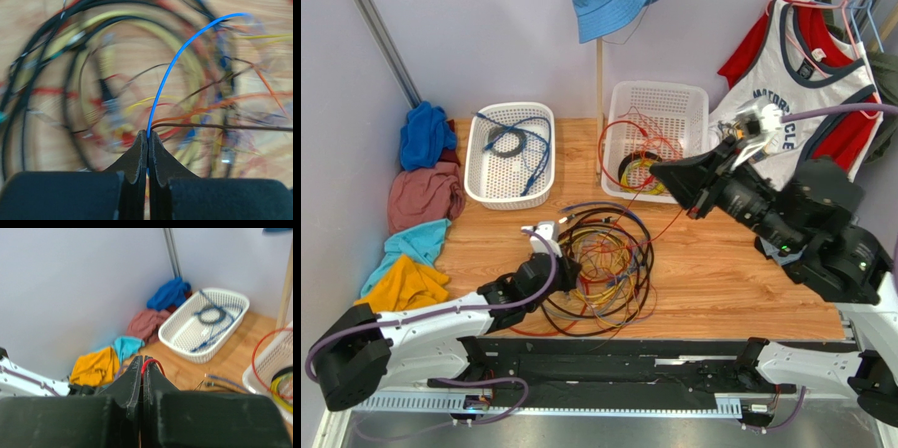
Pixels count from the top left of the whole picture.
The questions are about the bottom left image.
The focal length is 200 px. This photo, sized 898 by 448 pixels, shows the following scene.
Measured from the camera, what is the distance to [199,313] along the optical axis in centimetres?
89.4

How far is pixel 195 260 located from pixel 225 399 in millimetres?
949

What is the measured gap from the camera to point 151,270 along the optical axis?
0.934 meters

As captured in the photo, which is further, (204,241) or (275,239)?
(204,241)

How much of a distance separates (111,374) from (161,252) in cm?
60.9

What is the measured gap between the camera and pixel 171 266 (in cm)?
100.1

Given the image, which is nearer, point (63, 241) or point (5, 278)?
point (5, 278)

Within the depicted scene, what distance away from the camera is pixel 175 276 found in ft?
3.394

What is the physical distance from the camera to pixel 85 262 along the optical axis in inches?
29.12

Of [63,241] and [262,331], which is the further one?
[262,331]

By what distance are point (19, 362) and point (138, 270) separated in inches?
24.54

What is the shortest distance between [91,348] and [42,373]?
9.22 inches

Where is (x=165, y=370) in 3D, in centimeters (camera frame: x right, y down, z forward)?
(7.2, 12.6, 76.1)

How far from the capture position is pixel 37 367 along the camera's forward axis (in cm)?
79.7

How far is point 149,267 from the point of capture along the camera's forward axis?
92.5cm

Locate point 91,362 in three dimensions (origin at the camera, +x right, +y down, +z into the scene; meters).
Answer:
(-0.229, 0.102, 0.817)

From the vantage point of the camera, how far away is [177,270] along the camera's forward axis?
101.3 cm
